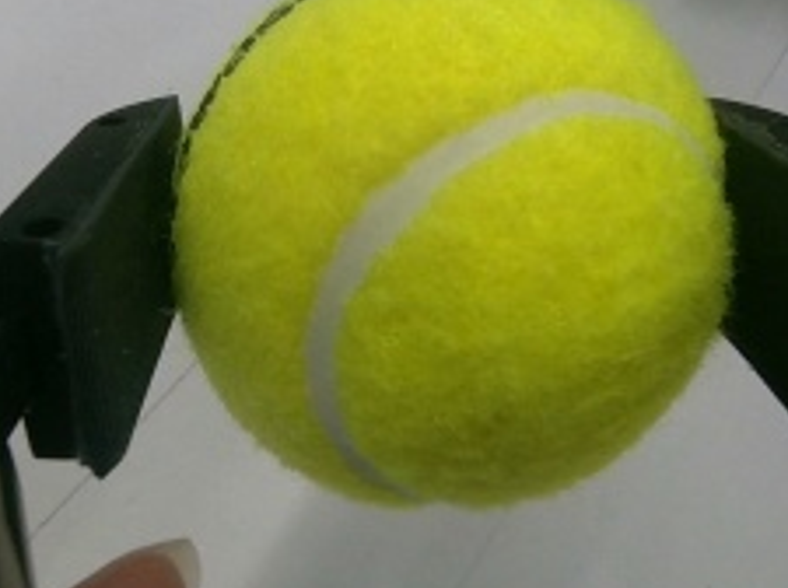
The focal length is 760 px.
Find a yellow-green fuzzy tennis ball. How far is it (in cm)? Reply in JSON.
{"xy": [453, 215], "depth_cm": 7.4}
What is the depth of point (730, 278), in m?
0.099
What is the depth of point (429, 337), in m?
0.076
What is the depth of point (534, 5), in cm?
8.2
